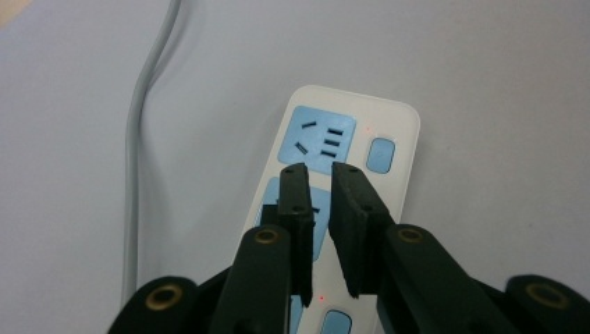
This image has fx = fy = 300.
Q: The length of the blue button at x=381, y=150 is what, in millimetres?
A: 18 mm
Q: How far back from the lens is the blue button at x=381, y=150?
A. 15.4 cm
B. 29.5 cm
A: A
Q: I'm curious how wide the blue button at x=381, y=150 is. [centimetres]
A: 1.2 cm
